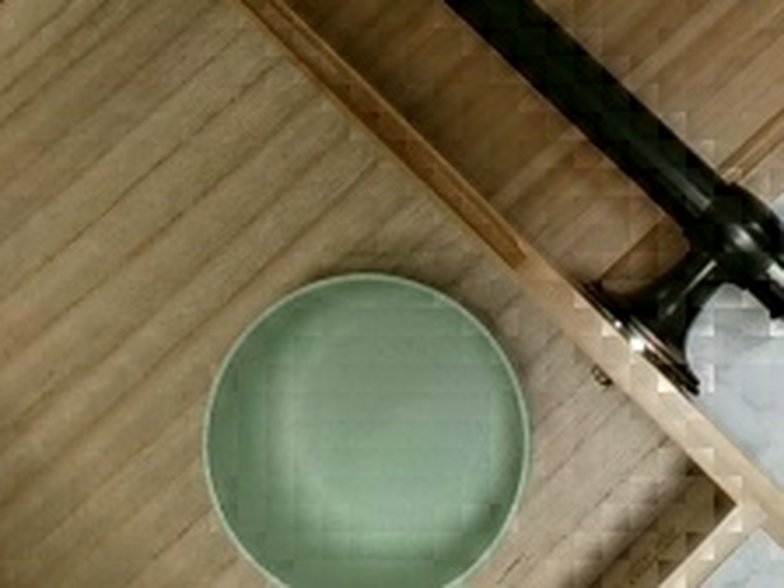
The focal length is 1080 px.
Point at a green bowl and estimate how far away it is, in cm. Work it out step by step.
Pixel: (365, 432)
Edges: (208, 430), (526, 430)
Apparent size = 526 - 208 = 318 px
Actual size ≈ 11.2 cm
Depth = focal length · actual size / apparent size = 1080 · 11.2 / 318 = 38.0 cm
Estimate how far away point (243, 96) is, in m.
0.433
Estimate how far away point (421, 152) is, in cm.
35.3
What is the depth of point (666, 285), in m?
0.353
